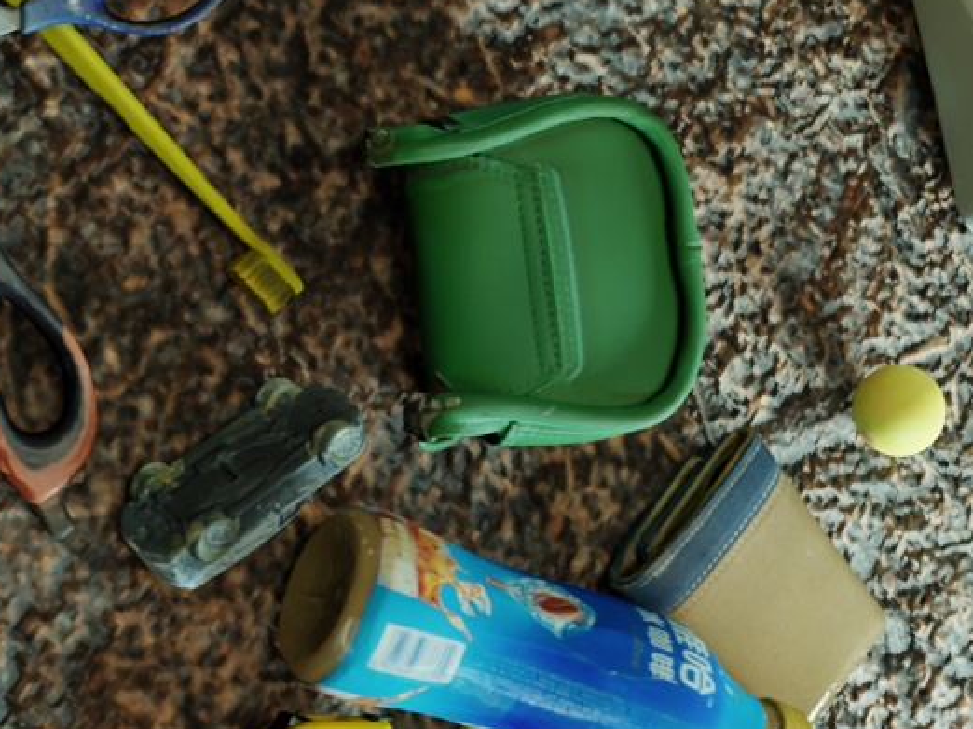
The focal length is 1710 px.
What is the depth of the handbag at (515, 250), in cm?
63.8
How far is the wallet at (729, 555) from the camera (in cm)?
70.8
